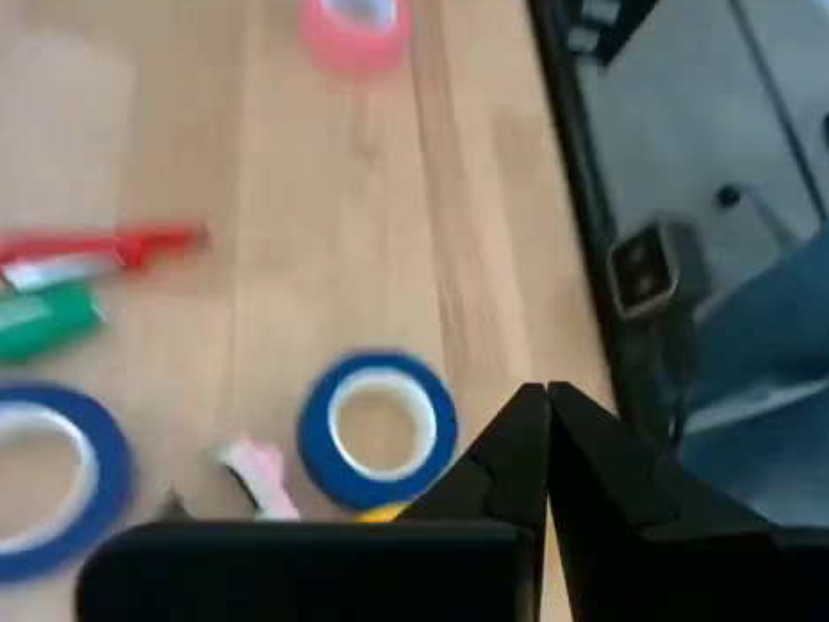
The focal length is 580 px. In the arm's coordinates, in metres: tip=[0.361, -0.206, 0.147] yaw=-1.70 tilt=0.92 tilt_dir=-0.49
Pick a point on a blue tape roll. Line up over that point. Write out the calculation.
Blue tape roll: pixel (362, 487)
Where the gripper would land: (361, 511)
Error right in the picture ≈ -0.001 m
Error up in the picture ≈ 0.009 m
Picture right, in the arm's axes = (cos(yaw), sin(yaw)) = (cos(-1.70), sin(-1.70)) = (-0.129, -0.992)
Picture up, in the arm's axes = (-sin(yaw), cos(yaw)) = (0.992, -0.129)
Move = error right · picture right + error up · picture up = -0.001 · (-0.129, -0.992) + 0.009 · (0.992, -0.129) = (0.009, 0.000) m
Target = tip + move = (0.361, -0.206) + (0.009, 0.000) = (0.370, -0.206) m
Length of the move = √(0.009² + 0.000²) = 0.009 m
Lined up before the move (within 0.02 m)? 0.009 < 0.02, so yes
